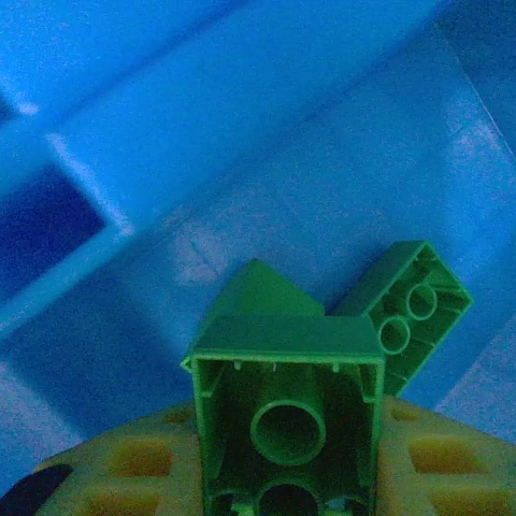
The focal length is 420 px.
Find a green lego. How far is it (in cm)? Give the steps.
Pixel: (410, 295)
Edge pixels: (362, 278), (437, 344)
Apparent size = √((437 − 362)² + (344 − 278)²) = 100 px
Physical size ≈ 3.6 cm
Distance = focal length × physical size ÷ apparent size = 420 × 3.6 ÷ 100 = 15.1 cm
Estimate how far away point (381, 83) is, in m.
0.167
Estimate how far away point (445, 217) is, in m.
0.178
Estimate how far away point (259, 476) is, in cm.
7.4
